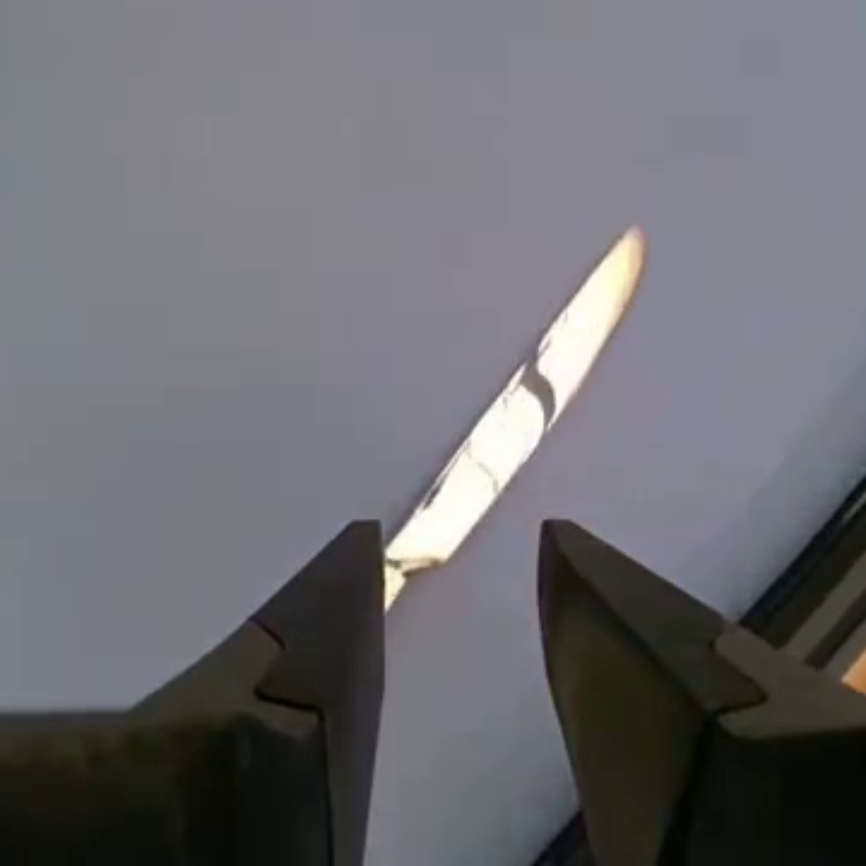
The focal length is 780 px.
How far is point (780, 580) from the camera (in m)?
0.21
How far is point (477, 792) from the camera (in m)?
0.21
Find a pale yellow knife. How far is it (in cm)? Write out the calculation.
Location: (520, 414)
Edges: (492, 404), (540, 440)
Size in the image = sqrt((540 - 492)**2 + (440 - 404)**2) = 60 px
Real size ~ 1.5 cm
Distance = focal length * real size / size in the image = 780 * 1.5 / 60 = 19.5 cm
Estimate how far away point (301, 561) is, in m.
0.19
